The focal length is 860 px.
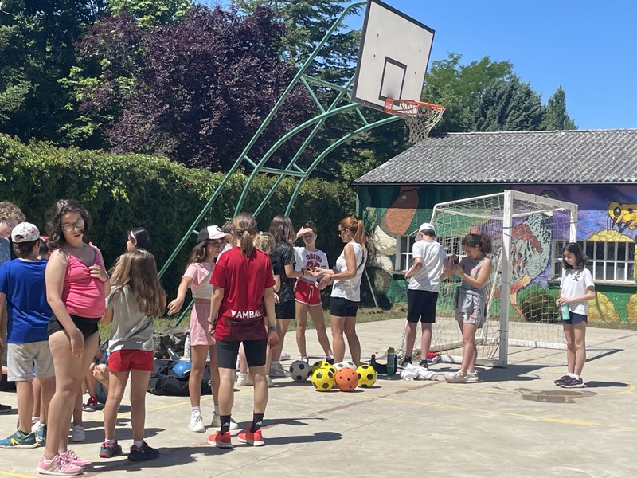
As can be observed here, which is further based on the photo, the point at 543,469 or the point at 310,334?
the point at 310,334

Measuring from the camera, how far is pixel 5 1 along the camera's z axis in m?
32.2

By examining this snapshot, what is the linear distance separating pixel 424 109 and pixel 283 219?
22.2 ft

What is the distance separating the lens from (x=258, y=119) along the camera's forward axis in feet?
91.5

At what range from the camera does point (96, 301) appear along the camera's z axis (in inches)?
238

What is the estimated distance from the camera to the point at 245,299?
270 inches

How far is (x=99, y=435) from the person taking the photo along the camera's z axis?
7309mm

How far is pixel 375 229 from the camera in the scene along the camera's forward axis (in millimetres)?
25797

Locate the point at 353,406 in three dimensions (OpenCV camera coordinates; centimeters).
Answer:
(36, 174, 889)

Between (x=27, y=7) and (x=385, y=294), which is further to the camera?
(x=27, y=7)

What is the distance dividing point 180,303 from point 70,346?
1775 millimetres

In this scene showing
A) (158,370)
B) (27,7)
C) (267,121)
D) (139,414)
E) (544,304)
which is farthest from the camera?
(27,7)

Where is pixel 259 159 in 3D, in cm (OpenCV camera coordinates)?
(-203, -271, 2927)

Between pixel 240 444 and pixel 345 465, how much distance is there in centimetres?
104

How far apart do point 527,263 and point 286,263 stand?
14933 millimetres

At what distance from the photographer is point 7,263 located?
6598mm

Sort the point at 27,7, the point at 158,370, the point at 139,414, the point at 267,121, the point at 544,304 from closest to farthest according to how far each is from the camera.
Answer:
the point at 139,414 < the point at 158,370 < the point at 267,121 < the point at 544,304 < the point at 27,7

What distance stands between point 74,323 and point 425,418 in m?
3.84

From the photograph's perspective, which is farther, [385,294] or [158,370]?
[385,294]

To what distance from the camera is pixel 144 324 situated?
21.2 feet

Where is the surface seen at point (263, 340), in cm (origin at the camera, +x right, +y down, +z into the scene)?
(-45, 83, 699)

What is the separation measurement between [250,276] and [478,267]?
14.4ft

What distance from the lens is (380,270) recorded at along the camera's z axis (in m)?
25.8
